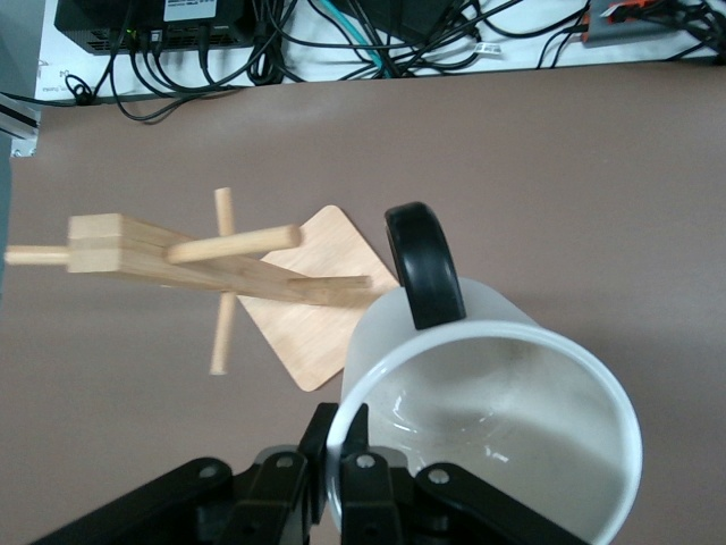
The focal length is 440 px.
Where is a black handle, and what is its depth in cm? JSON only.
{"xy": [424, 263], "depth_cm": 12.6}
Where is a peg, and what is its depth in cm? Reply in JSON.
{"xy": [234, 243], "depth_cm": 19.0}
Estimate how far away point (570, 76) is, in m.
0.486
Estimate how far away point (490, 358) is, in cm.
19.8
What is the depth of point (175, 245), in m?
0.211
